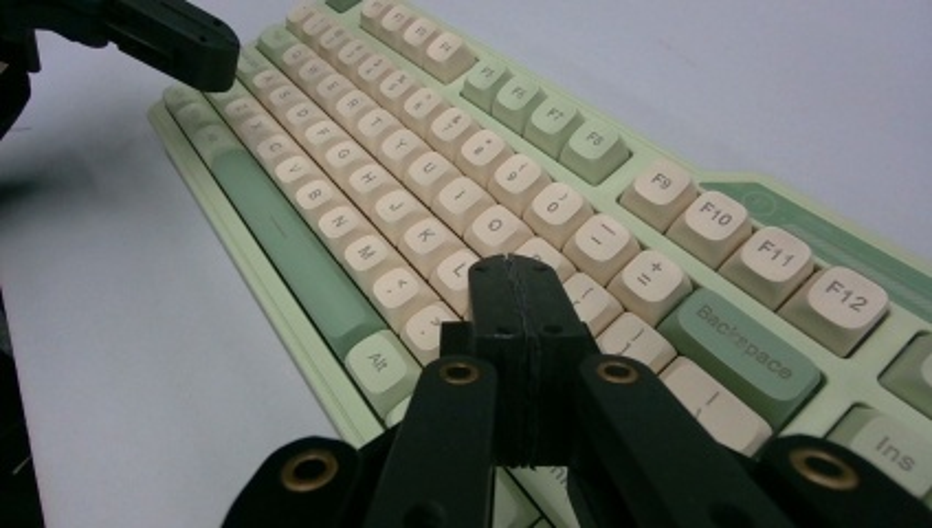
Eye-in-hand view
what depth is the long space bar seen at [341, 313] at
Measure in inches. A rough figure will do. 6 inches
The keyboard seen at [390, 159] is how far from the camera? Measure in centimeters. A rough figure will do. 19 centimeters
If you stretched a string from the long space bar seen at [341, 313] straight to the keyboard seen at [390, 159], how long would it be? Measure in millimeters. 66 millimeters
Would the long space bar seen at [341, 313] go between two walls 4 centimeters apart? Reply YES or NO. YES
